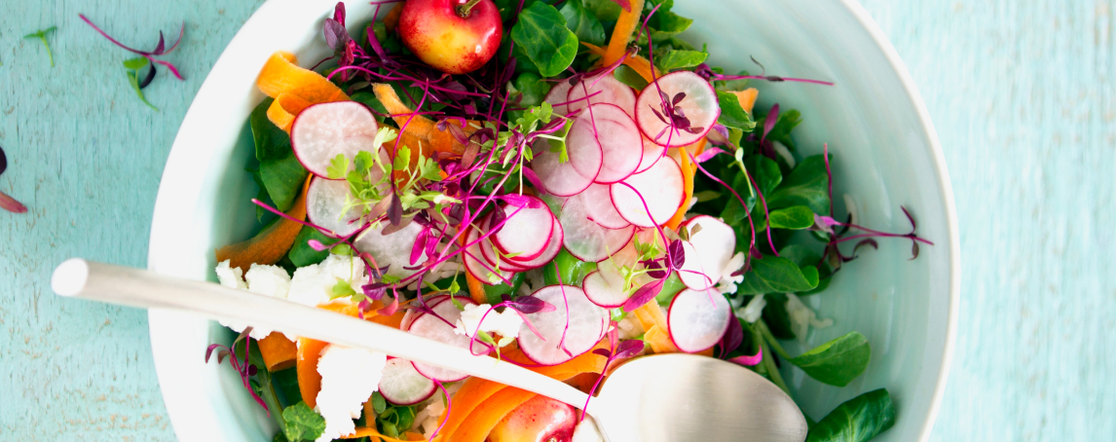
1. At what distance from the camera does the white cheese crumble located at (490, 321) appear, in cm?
24.3cm.
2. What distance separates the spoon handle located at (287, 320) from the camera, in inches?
7.7in.
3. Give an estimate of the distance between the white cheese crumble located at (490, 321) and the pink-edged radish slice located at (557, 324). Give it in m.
Around 0.029m, point to point.
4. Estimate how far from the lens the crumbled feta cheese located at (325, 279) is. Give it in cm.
Approximately 23.6cm.
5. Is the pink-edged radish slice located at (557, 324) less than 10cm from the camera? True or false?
false
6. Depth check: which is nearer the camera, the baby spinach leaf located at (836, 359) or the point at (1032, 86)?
The baby spinach leaf located at (836, 359) is closer.
